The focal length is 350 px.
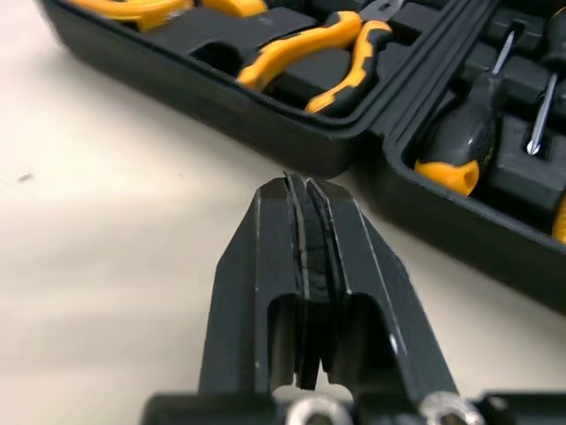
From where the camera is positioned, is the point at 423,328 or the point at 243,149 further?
the point at 243,149

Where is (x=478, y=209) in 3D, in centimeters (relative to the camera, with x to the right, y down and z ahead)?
(6.1, -0.1, 10.8)

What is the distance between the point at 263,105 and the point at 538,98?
132 mm

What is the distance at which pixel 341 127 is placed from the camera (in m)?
0.122

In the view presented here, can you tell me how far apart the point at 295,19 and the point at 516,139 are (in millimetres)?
113

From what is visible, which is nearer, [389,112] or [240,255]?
[240,255]

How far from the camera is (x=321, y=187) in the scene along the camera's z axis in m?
0.078

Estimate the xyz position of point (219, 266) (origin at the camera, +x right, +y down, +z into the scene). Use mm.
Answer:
(-12, 10, 63)

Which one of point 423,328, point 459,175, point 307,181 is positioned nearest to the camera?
point 423,328

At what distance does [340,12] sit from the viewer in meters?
0.168

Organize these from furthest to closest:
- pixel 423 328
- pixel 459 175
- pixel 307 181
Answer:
pixel 459 175 > pixel 307 181 > pixel 423 328

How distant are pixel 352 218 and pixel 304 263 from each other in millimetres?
15

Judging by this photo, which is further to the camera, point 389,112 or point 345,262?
point 389,112

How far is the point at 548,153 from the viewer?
138mm

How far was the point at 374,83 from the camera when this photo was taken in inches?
5.76

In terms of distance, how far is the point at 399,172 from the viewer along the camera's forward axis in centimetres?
11.4

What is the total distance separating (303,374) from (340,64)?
0.426ft

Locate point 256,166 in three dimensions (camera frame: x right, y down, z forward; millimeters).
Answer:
(-11, -18, 141)

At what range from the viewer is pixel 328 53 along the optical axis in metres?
0.156

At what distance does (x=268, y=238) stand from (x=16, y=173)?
0.396ft

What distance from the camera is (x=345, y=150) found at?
125mm

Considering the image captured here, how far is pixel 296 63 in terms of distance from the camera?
14.9 centimetres
